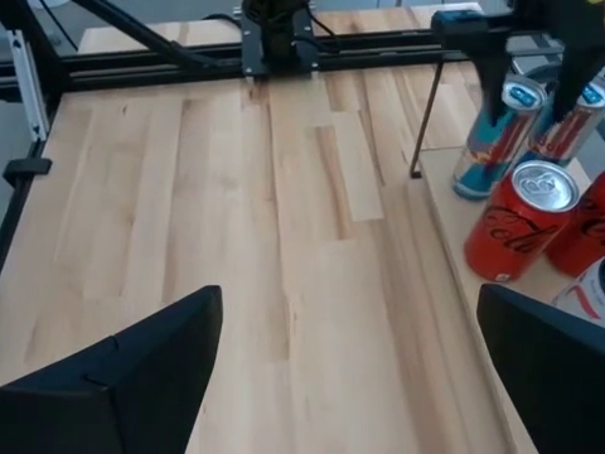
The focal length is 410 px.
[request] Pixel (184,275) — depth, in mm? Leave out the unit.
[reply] 484
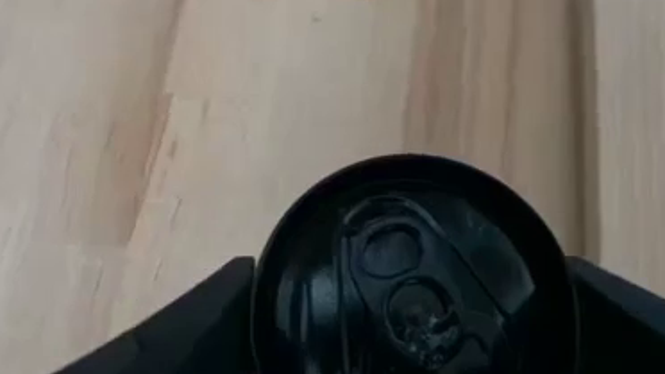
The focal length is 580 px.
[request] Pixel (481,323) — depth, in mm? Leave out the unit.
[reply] 92
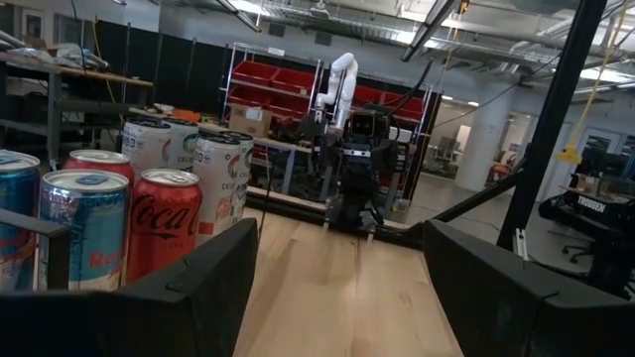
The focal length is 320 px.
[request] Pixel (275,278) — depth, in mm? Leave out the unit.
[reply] 498
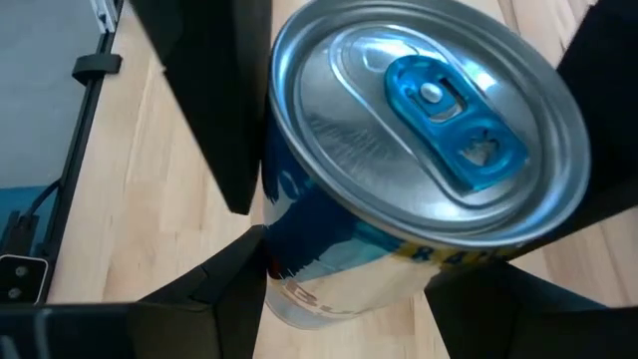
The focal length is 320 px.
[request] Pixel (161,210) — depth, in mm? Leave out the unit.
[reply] 320
